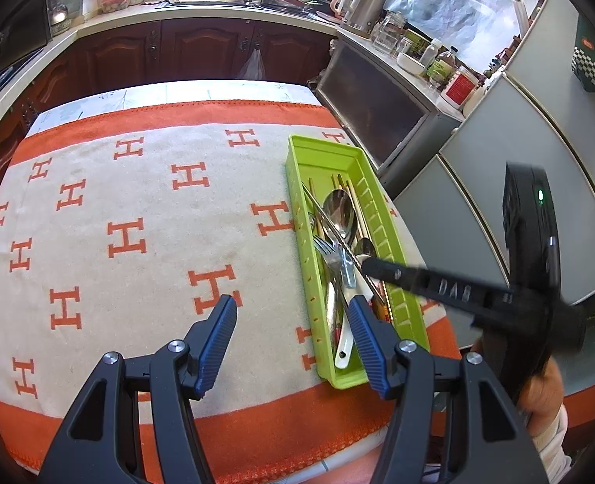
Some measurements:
Operator: Distance to pixel x=298, y=111 exceeds distance to pixel x=230, y=206 by how much? (Unit: centimeters)
Robot: 14.8 centimeters
Operator: How far away from the viewer does pixel x=263, y=257 sit? (Unit: centimeters)
Robot: 25.7 centimeters
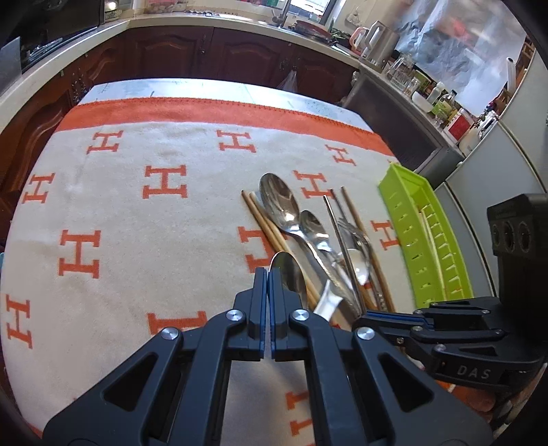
Operator: Distance to pixel x=370, y=185 exceeds distance to pixel x=240, y=387 by how much? (Unit: centimeters)
Robot: 19.2 centimeters
Operator: How far away from the viewer does pixel x=416, y=161 sit? (Unit: centimeters)
Robot: 64.7 centimeters
